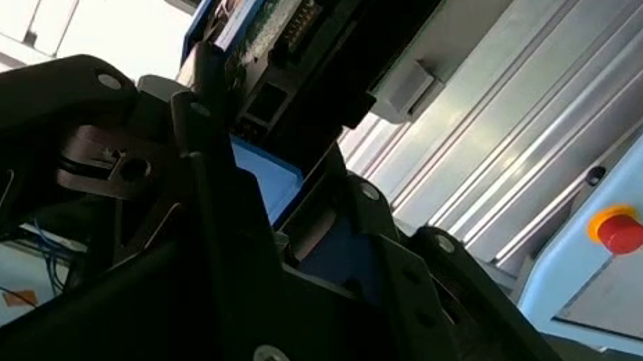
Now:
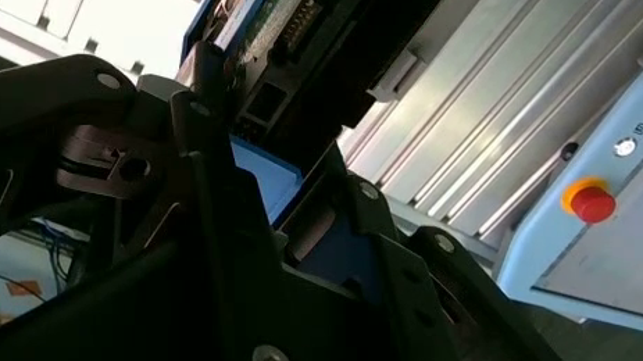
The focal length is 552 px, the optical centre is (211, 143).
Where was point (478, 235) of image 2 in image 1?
[495, 261]
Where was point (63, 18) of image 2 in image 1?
[51, 34]
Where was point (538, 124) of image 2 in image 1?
[561, 146]
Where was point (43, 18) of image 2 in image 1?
[30, 34]
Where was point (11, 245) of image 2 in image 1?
[8, 254]
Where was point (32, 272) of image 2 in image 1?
[29, 282]
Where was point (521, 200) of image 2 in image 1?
[541, 225]
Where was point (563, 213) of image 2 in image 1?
[588, 242]
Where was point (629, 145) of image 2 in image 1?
out of view
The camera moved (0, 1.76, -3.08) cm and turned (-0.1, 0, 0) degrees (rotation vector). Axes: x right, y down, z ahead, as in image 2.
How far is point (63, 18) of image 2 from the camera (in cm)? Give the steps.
Match in image 1: (51, 34)
Lens distortion: small
Without the rotation = (51, 34) rotated by (0.1, 0, 0) degrees = (51, 33)
Parallax in y = 33 - 18 = 15 px
Pixels from centre = 33 - 143 = -110 px
Depth = (focal length × move down - pixels from centre × move ahead) / parallax = (552 × 1.76 - (-110) × (-3.08)) / 15 = (971.52 - 338.8) / 15 = 632.72 / 15 = 42.2 cm
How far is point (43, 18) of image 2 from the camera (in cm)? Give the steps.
Match in image 1: (30, 34)
Lens distortion: small
Without the rotation = (30, 34) rotated by (0.1, 0, 0) degrees = (30, 33)
Parallax in y = 33 - 18 = 15 px
Pixels from centre = 33 - 143 = -110 px
Depth = (focal length × move down - pixels from centre × move ahead) / parallax = (552 × 1.76 - (-110) × (-3.08)) / 15 = (971.52 - 338.8) / 15 = 632.72 / 15 = 42.2 cm
